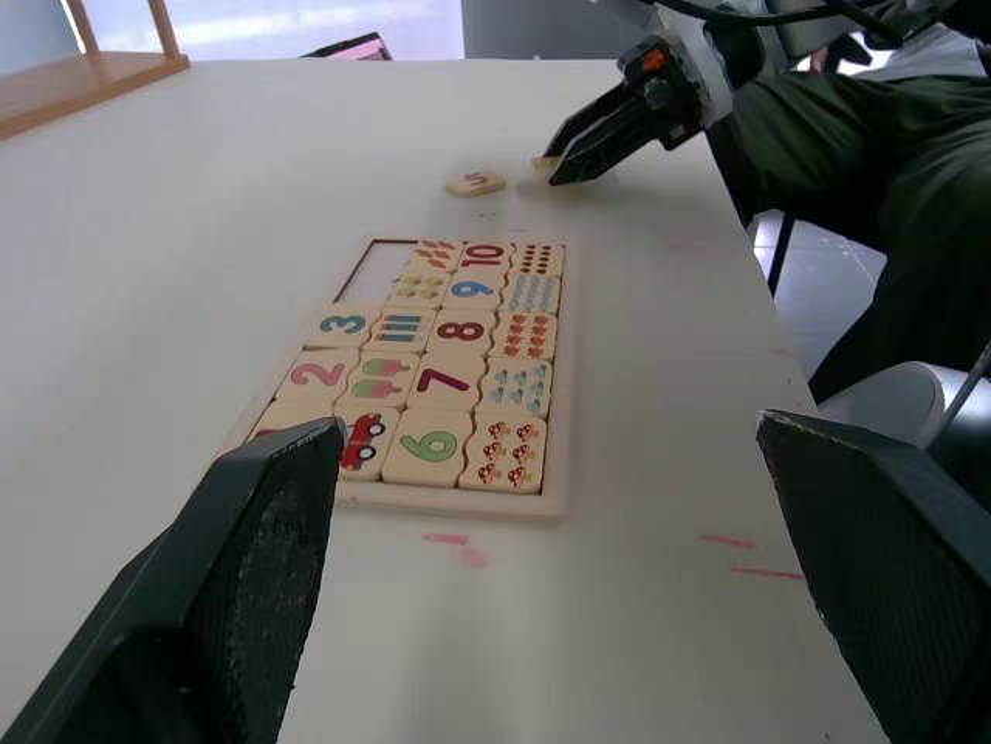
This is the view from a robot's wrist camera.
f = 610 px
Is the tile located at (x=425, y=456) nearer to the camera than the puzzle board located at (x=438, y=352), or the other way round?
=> the tile
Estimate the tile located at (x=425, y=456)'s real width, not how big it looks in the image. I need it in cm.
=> ~2.5 cm
